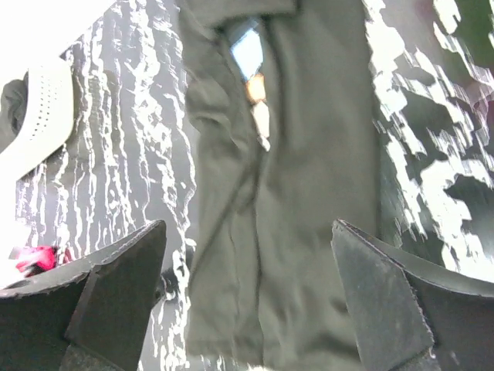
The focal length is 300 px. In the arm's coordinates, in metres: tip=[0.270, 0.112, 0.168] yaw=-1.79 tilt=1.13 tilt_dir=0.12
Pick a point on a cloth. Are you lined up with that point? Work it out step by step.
Cloth: pixel (268, 308)
Spot straight below the gripper: (347, 230)
Gap right in the image ≈ -0.084 m
Gap up in the image ≈ -0.078 m
Image right, in the arm's axes = (cos(yaw), sin(yaw)) = (cos(-1.79), sin(-1.79)) = (-0.217, -0.976)
Image up, in the arm's axes = (-sin(yaw), cos(yaw)) = (0.976, -0.217)
Move = gap right * image right + gap up * image up = -0.084 * (-0.217, -0.976) + (-0.078) * (0.976, -0.217) = (-0.058, 0.099) m
Goal = tip + move = (0.270, 0.112) + (-0.058, 0.099) = (0.212, 0.211) m
Length of the move = sqrt((-0.058)^2 + 0.099^2) = 0.115 m
Lined up (within 0.02 m)? 0.115 >= 0.02, so no
